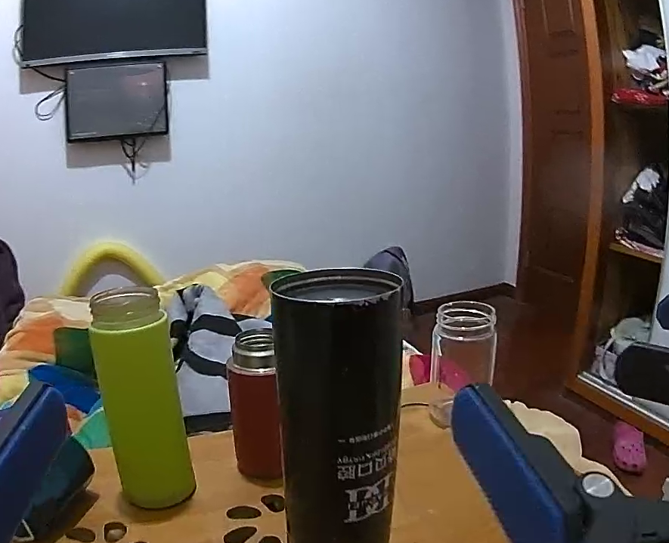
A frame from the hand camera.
- Which has the larger depth value, the spot at <607, 30> or the spot at <424, 305>?
Options: the spot at <424, 305> | the spot at <607, 30>
- the spot at <424, 305>
- Depth of the spot at <491, 103> from the viewer?
Options: 1.26 meters | 2.40 meters | 4.58 meters
- 2.40 meters
- What depth does the camera see the spot at <93, 158> at?
Options: 1.60 meters | 3.10 meters
- 1.60 meters
- which one is more distant the spot at <336, 129> or the spot at <125, 225>
Options: the spot at <336, 129> | the spot at <125, 225>
- the spot at <336, 129>
- Measure the straight-line distance from the spot at <119, 383> to the spot at <93, 158>.
Options: 2.53 meters | 1.60 meters
- 1.60 meters
